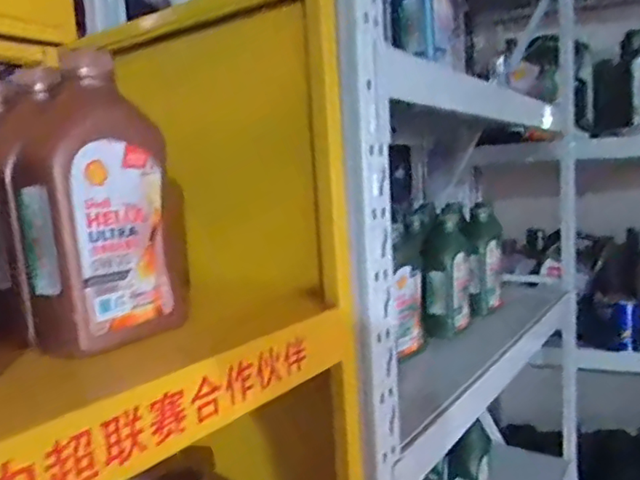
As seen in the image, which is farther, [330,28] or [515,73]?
[515,73]

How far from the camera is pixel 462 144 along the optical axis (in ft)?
5.136

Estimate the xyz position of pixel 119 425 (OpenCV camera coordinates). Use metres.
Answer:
(-0.112, 0.103, 0.313)

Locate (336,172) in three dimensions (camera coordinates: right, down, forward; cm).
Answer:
(1.4, -6.1, 51.1)

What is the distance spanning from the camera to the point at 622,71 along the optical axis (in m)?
1.670

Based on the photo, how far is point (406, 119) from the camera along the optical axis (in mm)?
1507

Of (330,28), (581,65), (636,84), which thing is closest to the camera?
(330,28)

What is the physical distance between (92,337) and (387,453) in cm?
32.5

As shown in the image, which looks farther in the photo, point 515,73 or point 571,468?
point 515,73

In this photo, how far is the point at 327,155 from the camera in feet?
1.662

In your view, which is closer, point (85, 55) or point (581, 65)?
point (85, 55)

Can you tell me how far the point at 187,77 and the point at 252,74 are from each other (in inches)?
2.90

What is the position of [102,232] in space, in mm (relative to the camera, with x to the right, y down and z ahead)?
(-156, -5, 403)

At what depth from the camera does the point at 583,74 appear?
1.564 meters

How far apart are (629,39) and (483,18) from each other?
384 mm

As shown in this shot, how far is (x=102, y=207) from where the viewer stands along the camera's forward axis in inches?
15.94

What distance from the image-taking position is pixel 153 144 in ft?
1.498

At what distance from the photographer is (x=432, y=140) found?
1.544 meters

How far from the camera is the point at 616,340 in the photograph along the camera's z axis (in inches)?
62.43

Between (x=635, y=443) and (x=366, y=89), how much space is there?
5.862ft

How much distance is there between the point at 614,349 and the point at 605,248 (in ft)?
1.091

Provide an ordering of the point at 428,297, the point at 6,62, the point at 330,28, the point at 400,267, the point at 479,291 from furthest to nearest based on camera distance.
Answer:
the point at 479,291, the point at 428,297, the point at 400,267, the point at 6,62, the point at 330,28

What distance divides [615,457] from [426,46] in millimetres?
1579
